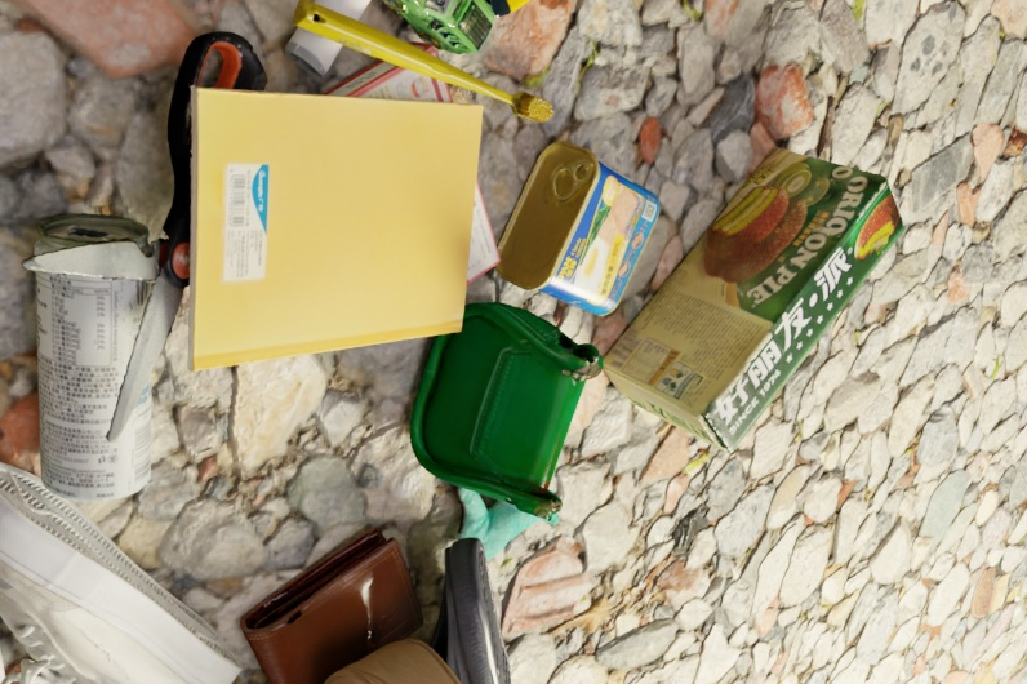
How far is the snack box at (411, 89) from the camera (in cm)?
73.7
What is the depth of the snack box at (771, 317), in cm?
92.6
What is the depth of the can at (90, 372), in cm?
63.0
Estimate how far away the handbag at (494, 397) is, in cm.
79.9
